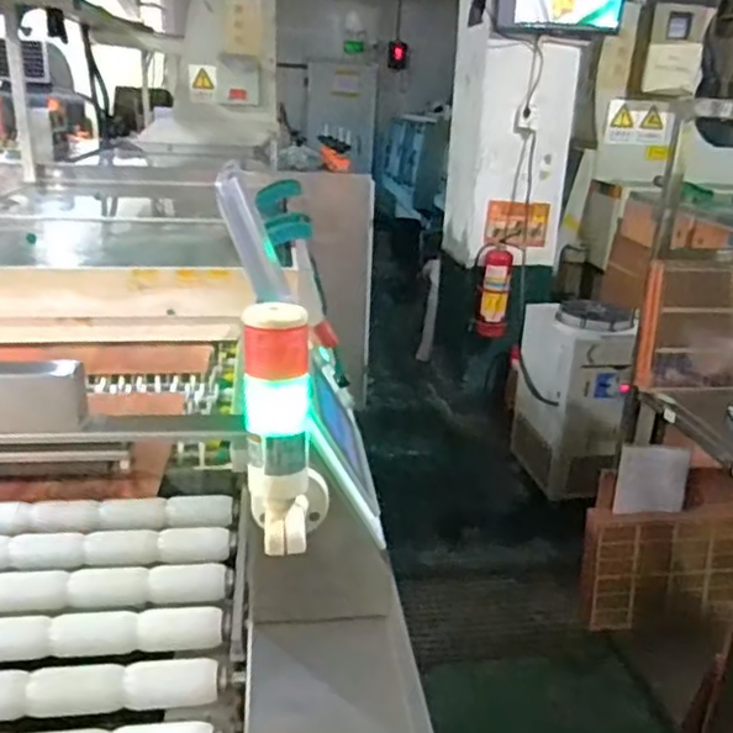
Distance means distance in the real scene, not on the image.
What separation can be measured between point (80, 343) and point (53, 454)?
26.92 inches

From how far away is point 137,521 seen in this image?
3.325 feet

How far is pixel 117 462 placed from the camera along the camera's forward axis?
1072 millimetres

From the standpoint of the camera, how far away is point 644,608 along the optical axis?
2.344m

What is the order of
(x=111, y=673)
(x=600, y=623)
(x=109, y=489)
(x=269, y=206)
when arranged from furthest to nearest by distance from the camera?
(x=269, y=206), (x=600, y=623), (x=109, y=489), (x=111, y=673)

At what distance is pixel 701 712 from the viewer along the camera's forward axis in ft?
5.448

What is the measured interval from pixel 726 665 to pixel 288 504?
1.421m

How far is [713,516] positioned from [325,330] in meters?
1.506

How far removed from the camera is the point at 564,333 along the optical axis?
9.140 ft

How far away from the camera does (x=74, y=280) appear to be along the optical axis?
1.667 metres

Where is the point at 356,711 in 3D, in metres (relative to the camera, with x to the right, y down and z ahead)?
(-0.009, 0.295, 0.624)

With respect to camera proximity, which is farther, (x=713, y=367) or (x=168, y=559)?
(x=713, y=367)

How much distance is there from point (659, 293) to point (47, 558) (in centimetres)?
151.7

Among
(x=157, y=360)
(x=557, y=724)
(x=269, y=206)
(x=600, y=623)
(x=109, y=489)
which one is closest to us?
(x=109, y=489)

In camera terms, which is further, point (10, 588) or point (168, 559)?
point (168, 559)

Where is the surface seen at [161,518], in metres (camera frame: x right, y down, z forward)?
(-0.283, 0.210, 1.016)

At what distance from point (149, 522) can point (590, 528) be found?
1.519 m

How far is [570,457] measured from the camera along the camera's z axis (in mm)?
2785

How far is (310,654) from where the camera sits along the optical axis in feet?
2.202

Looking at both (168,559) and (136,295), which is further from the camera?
(136,295)

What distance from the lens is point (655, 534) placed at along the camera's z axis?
210.1cm

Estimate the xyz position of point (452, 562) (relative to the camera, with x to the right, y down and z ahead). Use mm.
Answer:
(280, 638, 2383)

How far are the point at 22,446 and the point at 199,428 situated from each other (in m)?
0.243
